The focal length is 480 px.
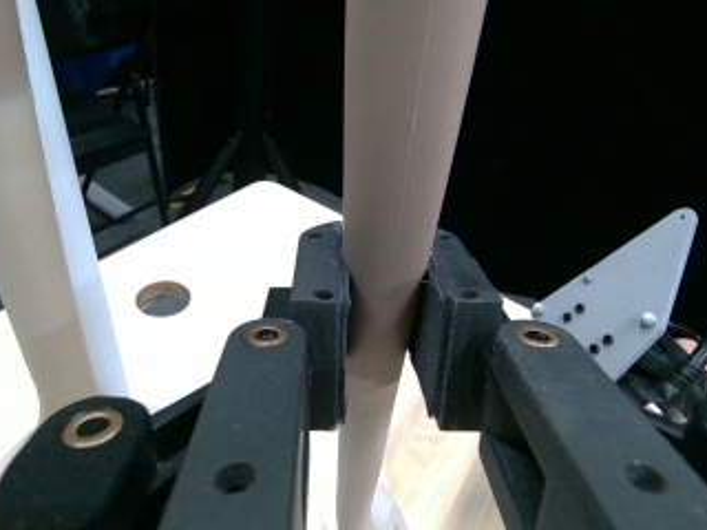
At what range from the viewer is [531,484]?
0.228 feet

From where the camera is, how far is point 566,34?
987mm

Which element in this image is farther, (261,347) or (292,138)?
(292,138)

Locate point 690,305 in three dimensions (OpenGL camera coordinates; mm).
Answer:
(769, -93, -1105)

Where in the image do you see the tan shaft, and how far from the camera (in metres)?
[394,221], 0.083 metres

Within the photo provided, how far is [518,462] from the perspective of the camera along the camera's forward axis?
0.07 metres

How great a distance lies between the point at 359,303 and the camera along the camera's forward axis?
96 millimetres

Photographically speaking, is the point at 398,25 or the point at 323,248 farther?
the point at 323,248

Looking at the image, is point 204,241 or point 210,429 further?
point 204,241

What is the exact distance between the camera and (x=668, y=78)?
933 millimetres

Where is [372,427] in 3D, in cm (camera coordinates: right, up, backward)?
(0.5, -4.3, -12.7)

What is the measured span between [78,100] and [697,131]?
1394mm

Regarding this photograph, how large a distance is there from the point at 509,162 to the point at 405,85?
119.4 cm

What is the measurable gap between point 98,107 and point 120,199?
0.49 metres

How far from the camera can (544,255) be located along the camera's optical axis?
123.8 centimetres

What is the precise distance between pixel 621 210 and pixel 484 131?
1.183 feet

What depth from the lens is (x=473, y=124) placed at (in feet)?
3.89

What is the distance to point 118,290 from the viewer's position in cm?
44.8
